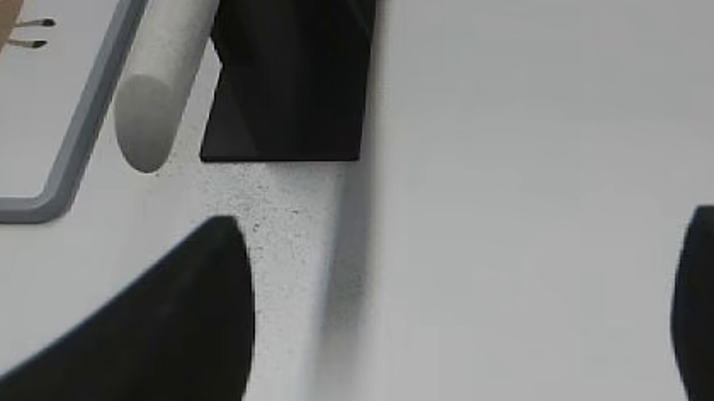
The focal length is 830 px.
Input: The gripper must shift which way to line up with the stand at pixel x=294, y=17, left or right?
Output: left
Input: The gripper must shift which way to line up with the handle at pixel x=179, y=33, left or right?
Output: left
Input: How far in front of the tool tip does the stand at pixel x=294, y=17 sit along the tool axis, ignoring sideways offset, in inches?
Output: 11.2 inches
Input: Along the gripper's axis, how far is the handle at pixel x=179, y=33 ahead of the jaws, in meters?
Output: 0.155 meters
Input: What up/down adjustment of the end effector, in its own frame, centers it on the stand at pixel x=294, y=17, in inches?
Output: down: 2.1 inches
